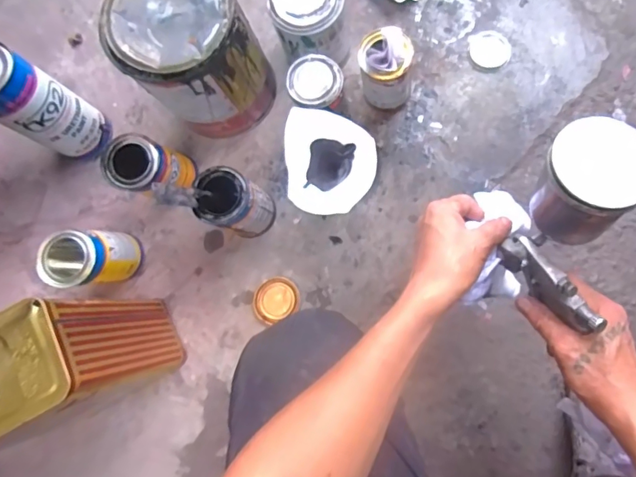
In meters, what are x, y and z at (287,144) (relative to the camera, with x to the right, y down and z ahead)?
(-0.035, -0.118, 0.576)

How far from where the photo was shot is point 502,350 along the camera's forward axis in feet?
2.16

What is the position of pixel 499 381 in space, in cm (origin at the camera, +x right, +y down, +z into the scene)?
(25.3, 19.4, 65.9)

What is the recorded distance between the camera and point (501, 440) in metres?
0.66

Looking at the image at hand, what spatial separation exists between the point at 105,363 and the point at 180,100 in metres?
0.32

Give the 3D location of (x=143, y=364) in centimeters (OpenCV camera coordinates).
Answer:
(-20.1, 14.2, 60.9)

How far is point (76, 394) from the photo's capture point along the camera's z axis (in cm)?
50.0

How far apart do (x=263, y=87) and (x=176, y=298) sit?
0.33 m

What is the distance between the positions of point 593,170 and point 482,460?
0.47 meters

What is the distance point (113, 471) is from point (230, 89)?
1.734 ft

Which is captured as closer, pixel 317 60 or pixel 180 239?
pixel 317 60

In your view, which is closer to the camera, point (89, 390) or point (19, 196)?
point (89, 390)

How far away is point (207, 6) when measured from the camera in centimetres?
54.2

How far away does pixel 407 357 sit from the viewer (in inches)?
16.15

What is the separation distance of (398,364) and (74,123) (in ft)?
1.82

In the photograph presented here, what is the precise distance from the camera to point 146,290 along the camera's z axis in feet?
2.44

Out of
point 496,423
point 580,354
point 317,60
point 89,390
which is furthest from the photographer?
point 496,423

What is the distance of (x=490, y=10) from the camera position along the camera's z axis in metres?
0.70

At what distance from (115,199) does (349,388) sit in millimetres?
517

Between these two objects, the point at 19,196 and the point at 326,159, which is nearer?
the point at 326,159

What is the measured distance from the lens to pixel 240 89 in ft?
2.04

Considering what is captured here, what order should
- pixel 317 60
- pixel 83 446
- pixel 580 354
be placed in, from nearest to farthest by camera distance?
1. pixel 580 354
2. pixel 317 60
3. pixel 83 446

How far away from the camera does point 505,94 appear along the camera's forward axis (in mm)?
681
